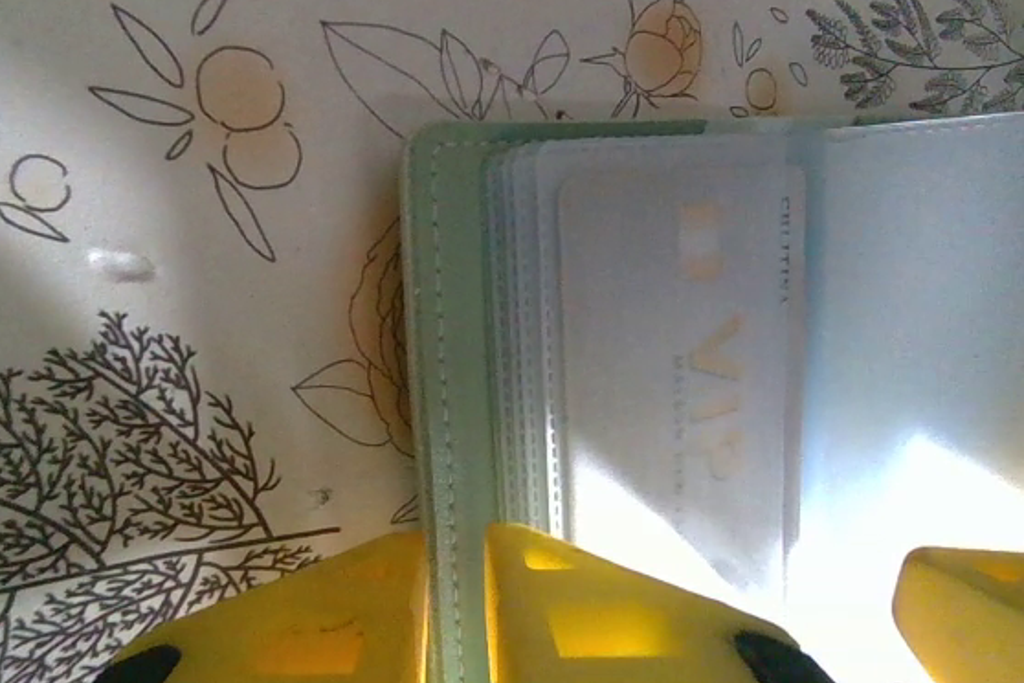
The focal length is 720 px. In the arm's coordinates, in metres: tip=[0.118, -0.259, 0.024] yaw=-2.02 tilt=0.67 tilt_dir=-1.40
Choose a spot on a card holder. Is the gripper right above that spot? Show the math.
Card holder: at (446, 412)
Spot straight below the gripper: (440, 551)
Gap right in the image ~ 0.001 m
Gap up in the image ~ 0.019 m
Image right, in the arm's axes = (cos(yaw), sin(yaw)) = (cos(-2.02), sin(-2.02)) = (-0.434, -0.901)
Image up, in the arm's axes = (-sin(yaw), cos(yaw)) = (0.901, -0.434)
Move = gap right * image right + gap up * image up = 0.001 * (-0.434, -0.901) + 0.019 * (0.901, -0.434) = (0.017, -0.009) m
New position = tip + move = (0.118, -0.259) + (0.017, -0.009) = (0.135, -0.268) m
Distance to move = sqrt(0.017**2 + (-0.009)**2) = 0.019 m
Lined up (within 0.02 m)? 0.019 < 0.02, so yes
